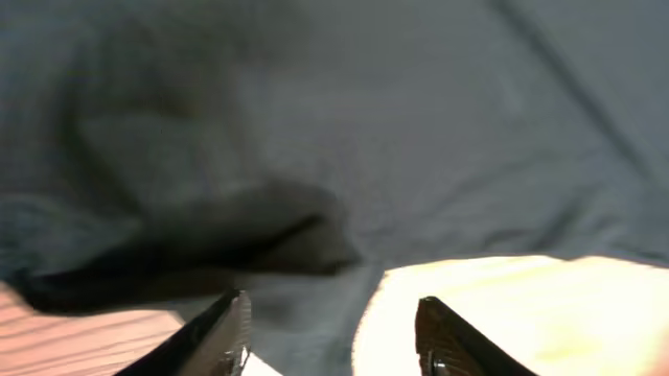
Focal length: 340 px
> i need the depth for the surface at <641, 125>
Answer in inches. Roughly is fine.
Approx. 9in
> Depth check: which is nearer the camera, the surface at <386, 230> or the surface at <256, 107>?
The surface at <256, 107>
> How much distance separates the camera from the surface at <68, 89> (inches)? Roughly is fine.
Approx. 5in
